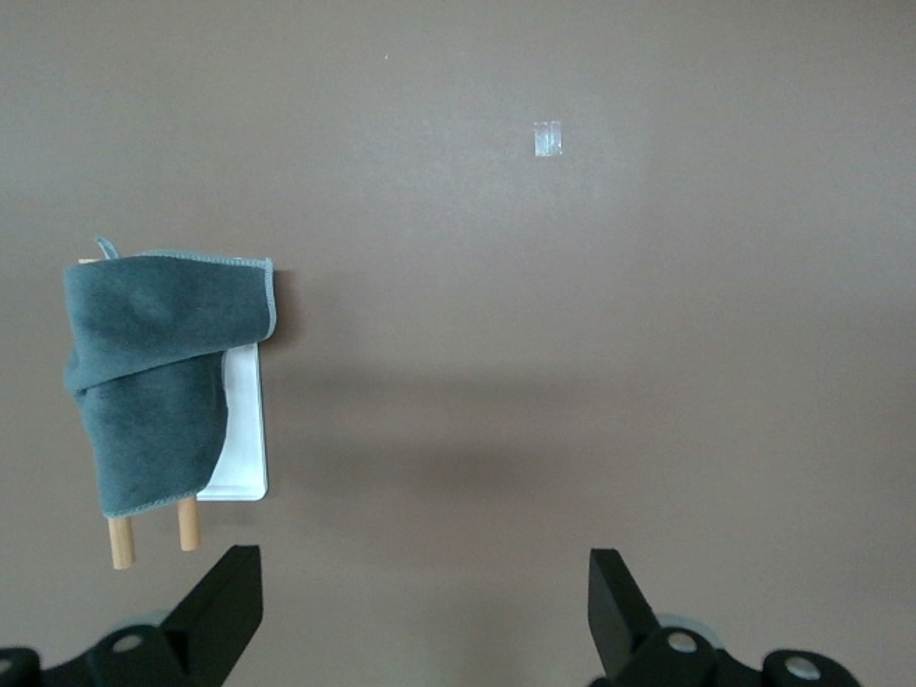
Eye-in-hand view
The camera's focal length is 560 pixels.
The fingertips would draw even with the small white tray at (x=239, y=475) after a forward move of 380 millimeters.
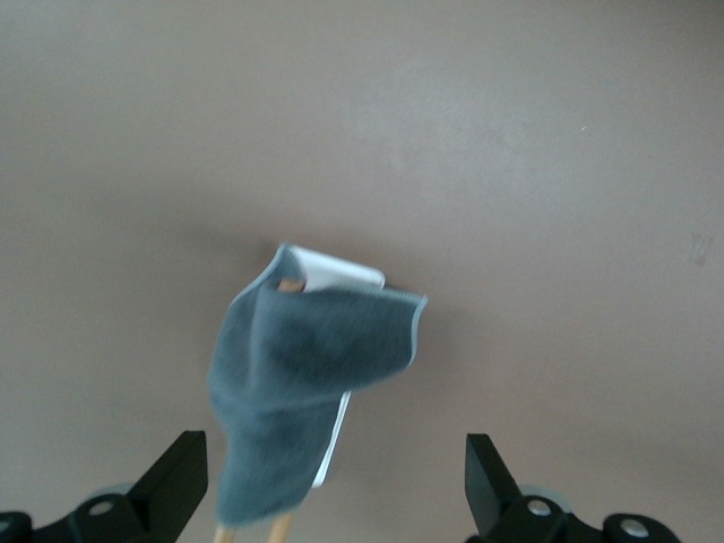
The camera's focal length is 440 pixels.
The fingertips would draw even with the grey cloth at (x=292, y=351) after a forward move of 130 millimeters.
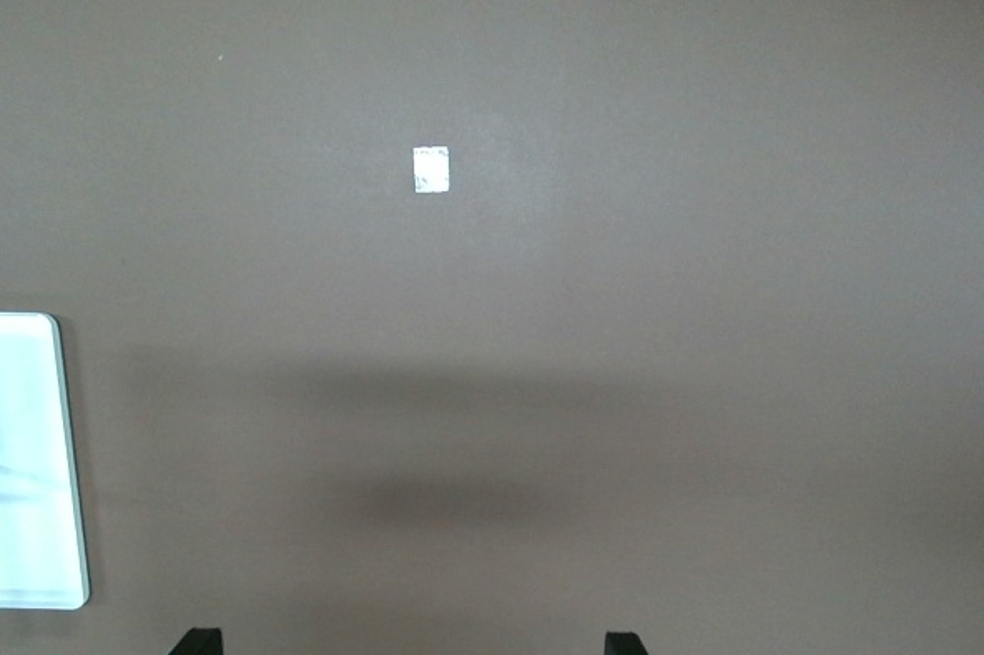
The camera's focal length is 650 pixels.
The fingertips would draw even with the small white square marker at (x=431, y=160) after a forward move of 305 millimeters.
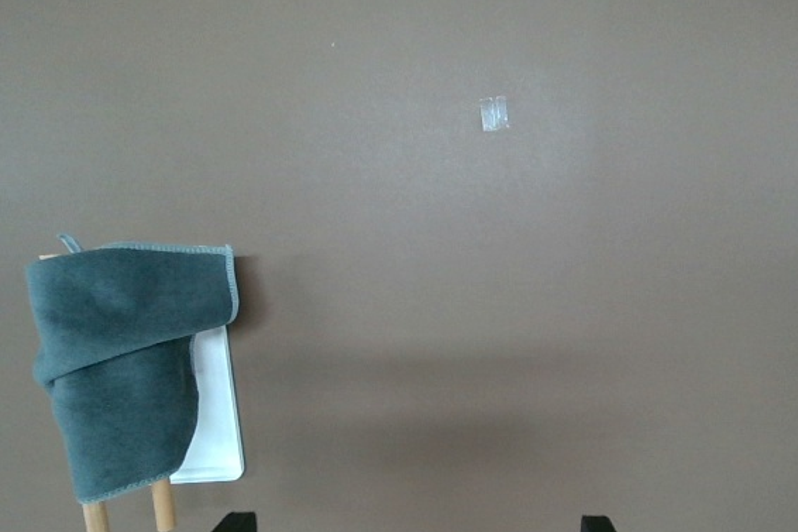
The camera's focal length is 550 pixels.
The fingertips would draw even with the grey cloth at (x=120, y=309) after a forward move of 261 millimeters.
